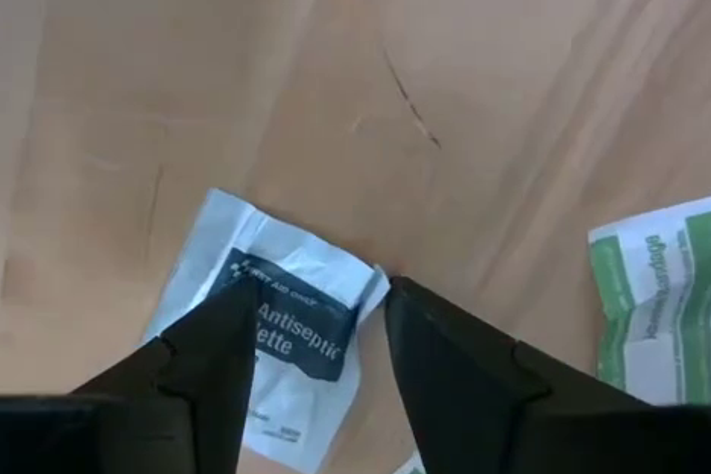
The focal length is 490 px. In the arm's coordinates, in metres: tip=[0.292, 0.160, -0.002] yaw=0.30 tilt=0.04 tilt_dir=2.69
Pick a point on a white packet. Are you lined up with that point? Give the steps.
White packet: pixel (328, 290)
Spot straight below the gripper: (328, 307)
Gap right in the picture ≈ -0.001 m
Gap up in the picture ≈ 0.004 m
Picture right, in the arm's axes = (cos(yaw), sin(yaw)) = (cos(0.30), sin(0.30)) = (0.955, 0.296)
Picture up, in the arm's axes = (-sin(yaw), cos(yaw)) = (-0.296, 0.955)
Move = gap right × picture right + gap up × picture up = -0.001 × (0.955, 0.296) + 0.004 × (-0.296, 0.955) = (-0.002, 0.004) m
New position = tip + move = (0.292, 0.160) + (-0.002, 0.004) = (0.290, 0.164) m
Distance to move = √((-0.002)² + 0.004²) = 0.004 m
Lined up (within 0.02 m)? 0.004 < 0.02, so yes
